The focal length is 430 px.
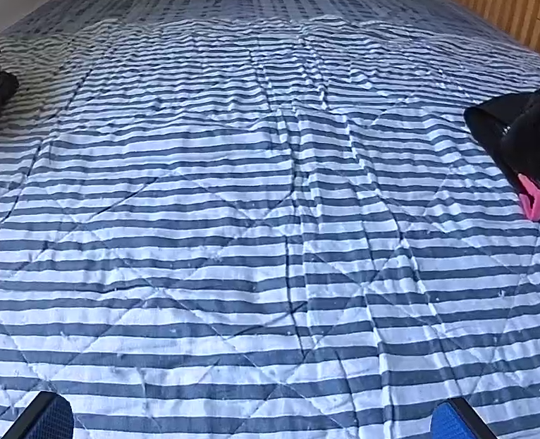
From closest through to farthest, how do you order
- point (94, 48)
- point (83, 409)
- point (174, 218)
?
point (83, 409)
point (174, 218)
point (94, 48)

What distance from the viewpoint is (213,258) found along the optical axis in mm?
351

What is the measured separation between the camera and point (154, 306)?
30.8cm

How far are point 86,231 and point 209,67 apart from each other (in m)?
0.393

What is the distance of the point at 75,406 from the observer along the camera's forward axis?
24.5 cm

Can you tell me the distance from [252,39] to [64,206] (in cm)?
50.6

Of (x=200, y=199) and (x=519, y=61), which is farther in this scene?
(x=519, y=61)

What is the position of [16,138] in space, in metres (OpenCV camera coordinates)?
(-0.332, -0.115, 0.495)

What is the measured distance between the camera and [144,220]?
15.01 inches

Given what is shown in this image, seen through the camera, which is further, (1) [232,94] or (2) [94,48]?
(2) [94,48]

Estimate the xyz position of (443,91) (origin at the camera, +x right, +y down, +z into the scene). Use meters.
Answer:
(0.270, -0.203, 0.616)

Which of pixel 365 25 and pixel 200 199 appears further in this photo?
pixel 365 25

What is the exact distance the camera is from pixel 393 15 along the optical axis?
98.7 centimetres

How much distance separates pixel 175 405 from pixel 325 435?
9.8 cm

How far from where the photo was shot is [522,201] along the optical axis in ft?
1.392

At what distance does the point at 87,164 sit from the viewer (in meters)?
0.452

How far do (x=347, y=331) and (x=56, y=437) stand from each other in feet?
0.784

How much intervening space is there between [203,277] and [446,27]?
95.4cm

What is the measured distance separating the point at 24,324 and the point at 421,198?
383 millimetres

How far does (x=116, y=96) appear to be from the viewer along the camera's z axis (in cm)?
58.0

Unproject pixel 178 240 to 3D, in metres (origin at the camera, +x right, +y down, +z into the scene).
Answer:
(-0.078, 0.018, 0.363)

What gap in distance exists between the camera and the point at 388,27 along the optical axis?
2.887 ft

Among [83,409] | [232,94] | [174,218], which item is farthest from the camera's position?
[232,94]
